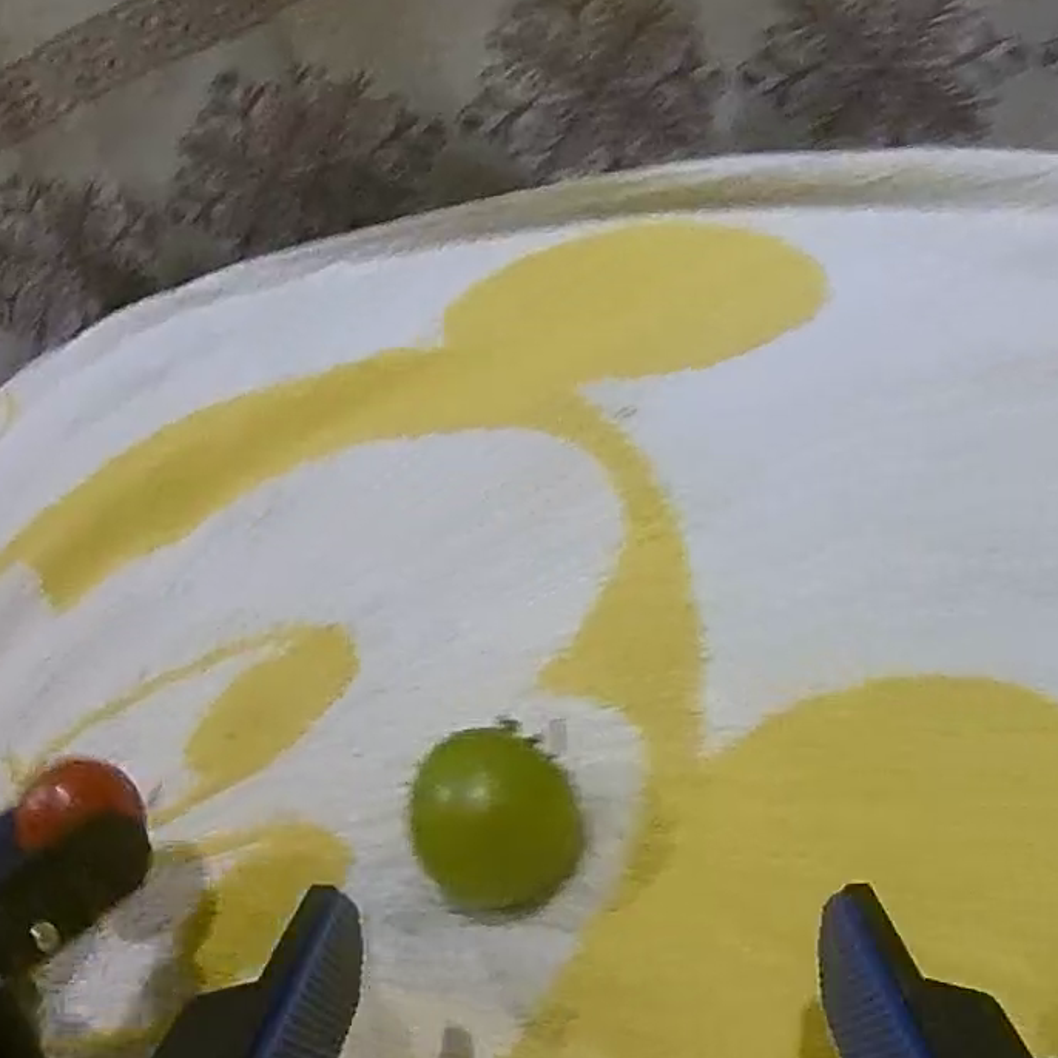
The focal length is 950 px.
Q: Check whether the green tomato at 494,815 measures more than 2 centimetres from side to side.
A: yep
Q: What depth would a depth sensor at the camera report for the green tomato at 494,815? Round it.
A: about 17 centimetres
